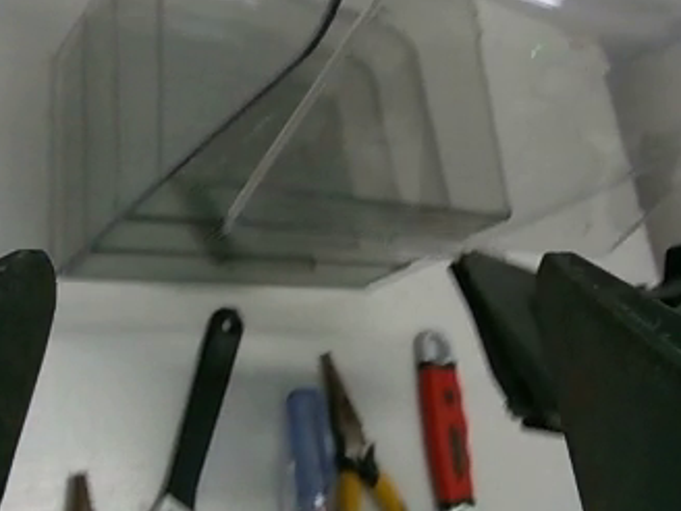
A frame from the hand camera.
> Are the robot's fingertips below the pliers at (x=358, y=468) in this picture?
No.
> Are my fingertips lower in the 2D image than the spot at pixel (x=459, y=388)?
No.
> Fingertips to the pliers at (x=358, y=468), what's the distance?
44.1 centimetres.
